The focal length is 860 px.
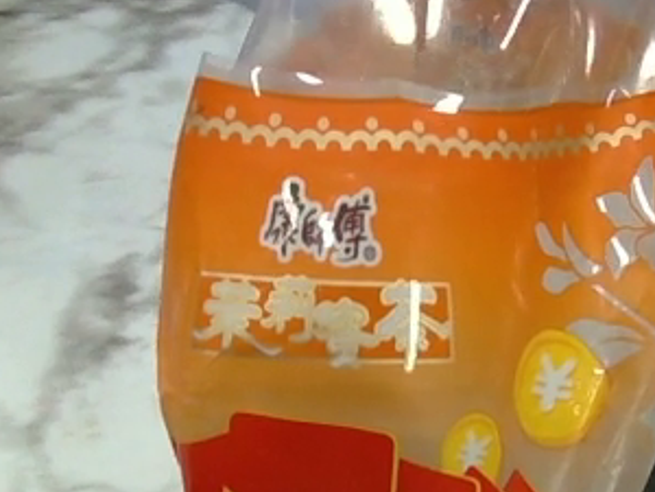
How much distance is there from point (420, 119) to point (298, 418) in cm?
2.8

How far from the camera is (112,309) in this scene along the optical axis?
489mm

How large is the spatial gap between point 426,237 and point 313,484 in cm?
2.3

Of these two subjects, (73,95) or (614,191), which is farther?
(73,95)

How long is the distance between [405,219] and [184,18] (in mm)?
667

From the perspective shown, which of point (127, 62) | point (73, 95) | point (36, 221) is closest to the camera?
point (36, 221)

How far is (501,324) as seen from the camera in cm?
7.2

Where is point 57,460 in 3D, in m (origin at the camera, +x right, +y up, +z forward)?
(-0.126, -0.102, 0.417)

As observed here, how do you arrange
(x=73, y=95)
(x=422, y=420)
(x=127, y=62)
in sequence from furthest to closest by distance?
(x=127, y=62) → (x=73, y=95) → (x=422, y=420)

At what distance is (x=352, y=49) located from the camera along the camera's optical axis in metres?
0.082

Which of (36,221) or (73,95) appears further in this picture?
(73,95)

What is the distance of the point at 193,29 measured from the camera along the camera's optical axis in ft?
2.293

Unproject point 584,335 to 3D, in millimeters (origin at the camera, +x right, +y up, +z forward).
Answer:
(23, -8, 75)

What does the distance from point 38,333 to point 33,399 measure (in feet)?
0.136

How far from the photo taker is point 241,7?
0.738 m

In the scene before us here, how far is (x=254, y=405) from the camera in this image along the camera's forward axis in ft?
0.234

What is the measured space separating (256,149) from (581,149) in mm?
30

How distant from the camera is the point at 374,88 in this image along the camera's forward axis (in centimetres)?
7.8

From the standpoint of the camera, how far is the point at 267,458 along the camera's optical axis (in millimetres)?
72

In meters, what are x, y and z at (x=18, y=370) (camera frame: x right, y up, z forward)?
(-0.152, -0.063, 0.449)

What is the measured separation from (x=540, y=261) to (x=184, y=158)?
0.032 m

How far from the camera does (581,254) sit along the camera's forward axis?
0.076 m

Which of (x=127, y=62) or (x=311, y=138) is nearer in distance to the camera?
(x=311, y=138)
